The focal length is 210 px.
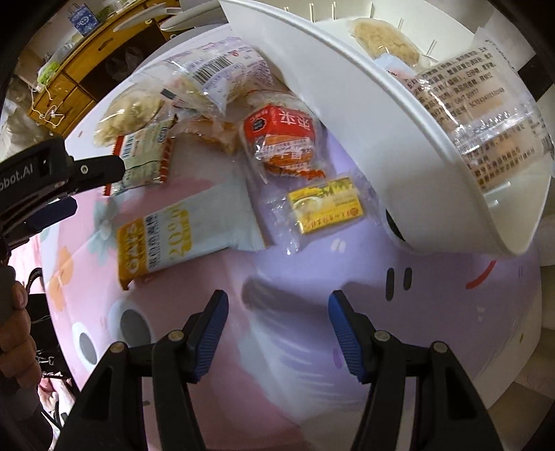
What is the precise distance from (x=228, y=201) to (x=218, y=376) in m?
0.130

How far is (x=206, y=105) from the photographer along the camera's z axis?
0.117m

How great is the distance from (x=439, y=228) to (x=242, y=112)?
142 mm

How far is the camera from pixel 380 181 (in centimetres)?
11.9

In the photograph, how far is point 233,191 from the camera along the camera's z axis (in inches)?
5.26

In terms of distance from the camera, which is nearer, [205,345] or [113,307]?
[205,345]

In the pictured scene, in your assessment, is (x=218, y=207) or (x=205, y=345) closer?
(x=205, y=345)

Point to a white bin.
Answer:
(347, 104)

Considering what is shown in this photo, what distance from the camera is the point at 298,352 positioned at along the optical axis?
0.429 feet

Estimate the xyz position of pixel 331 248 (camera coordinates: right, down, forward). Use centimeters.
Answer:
(3.5, 0.6, 13.7)

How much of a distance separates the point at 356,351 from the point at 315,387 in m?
0.083

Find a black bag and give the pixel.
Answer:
(35,312)

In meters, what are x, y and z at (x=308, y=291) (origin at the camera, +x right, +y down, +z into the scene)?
(0.020, 0.035, 0.135)

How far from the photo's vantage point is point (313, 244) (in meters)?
0.139

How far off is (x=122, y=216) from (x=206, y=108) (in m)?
0.127

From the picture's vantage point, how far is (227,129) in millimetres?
133

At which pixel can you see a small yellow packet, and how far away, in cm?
(326, 205), 12.4 cm

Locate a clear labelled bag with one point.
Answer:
[486,115]

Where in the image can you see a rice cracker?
[382, 38]

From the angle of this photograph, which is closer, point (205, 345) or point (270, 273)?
point (205, 345)

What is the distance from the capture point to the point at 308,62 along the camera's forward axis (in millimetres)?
95

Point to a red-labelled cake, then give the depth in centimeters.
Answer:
(281, 135), 11.9 centimeters

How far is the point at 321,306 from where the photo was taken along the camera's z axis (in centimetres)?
13.3
